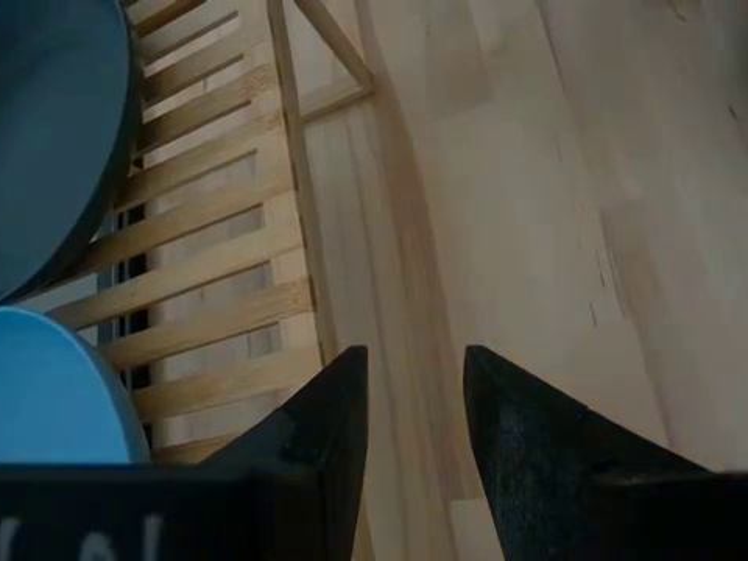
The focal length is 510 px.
What's the offset between my fingertips and the blue plate @ (7, 396), per axis of my own frame (inches)? Just the number. Use signs: + is left and up and forward.
(7.3, -2.9, 4.1)
